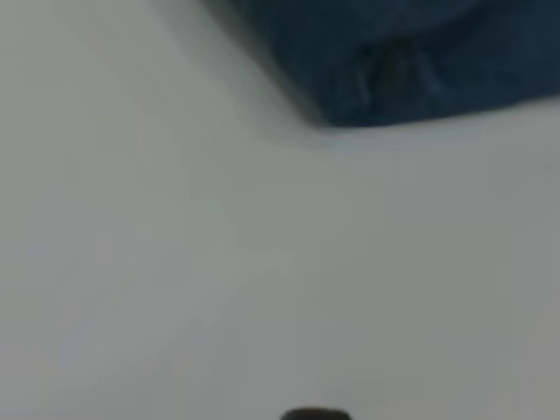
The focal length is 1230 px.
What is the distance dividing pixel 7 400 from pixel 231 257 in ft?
0.358

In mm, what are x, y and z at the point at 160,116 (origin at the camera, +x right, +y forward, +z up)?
(-53, 546, 42)

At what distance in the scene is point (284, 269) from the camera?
512mm

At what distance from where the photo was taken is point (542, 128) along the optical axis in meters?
0.565

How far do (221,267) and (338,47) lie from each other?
0.109 meters

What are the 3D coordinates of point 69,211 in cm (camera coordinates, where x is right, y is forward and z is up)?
(-8.8, 51.5, 0.0)

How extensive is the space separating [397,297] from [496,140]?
95mm

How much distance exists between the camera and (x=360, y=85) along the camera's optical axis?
1.775ft

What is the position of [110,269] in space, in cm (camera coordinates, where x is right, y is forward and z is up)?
(-6.9, 50.2, -2.4)

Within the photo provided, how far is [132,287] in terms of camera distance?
1.635 ft

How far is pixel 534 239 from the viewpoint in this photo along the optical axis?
53.3 cm

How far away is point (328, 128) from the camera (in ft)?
1.811

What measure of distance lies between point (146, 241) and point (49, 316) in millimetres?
52

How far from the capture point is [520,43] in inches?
22.27

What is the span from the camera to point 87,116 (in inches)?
21.34

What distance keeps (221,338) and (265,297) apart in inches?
1.03

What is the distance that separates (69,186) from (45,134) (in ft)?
0.098

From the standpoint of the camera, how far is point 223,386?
48.0 cm
